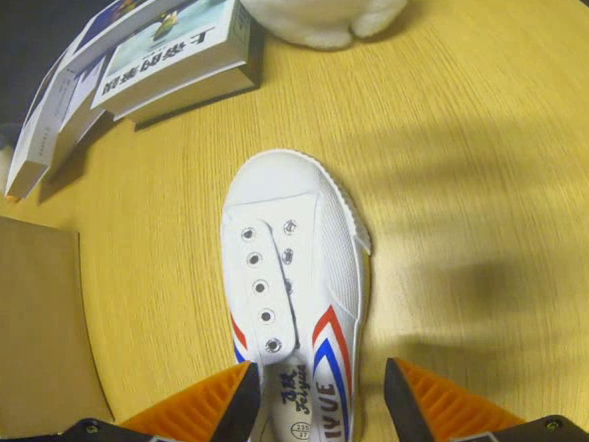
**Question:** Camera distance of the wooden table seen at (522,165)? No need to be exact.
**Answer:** Close to 18 cm.

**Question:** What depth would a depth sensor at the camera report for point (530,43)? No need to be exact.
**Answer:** Point (530,43) sits about 19 cm away.

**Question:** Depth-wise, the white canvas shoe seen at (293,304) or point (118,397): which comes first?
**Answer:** The white canvas shoe seen at (293,304) is in front.

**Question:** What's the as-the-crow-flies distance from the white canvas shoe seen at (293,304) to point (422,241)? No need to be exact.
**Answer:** Looks like 9 cm.

